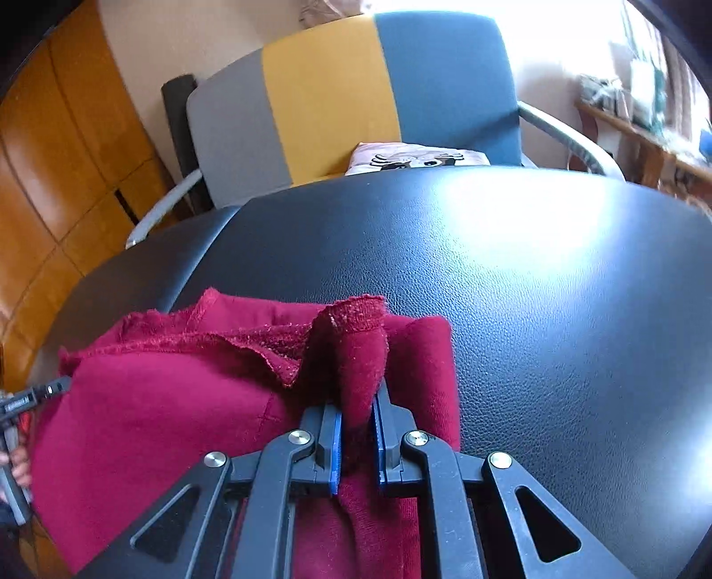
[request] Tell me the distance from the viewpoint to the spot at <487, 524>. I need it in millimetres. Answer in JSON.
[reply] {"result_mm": 53}
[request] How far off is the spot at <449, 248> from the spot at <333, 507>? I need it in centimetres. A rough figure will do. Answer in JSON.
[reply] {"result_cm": 19}
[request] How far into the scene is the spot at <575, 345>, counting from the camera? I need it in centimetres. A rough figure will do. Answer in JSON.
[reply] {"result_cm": 13}
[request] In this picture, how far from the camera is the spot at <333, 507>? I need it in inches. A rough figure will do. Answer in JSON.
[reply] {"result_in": 4}
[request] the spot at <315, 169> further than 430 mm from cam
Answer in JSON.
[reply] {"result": true}
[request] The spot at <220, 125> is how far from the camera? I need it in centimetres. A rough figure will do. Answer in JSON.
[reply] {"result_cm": 71}
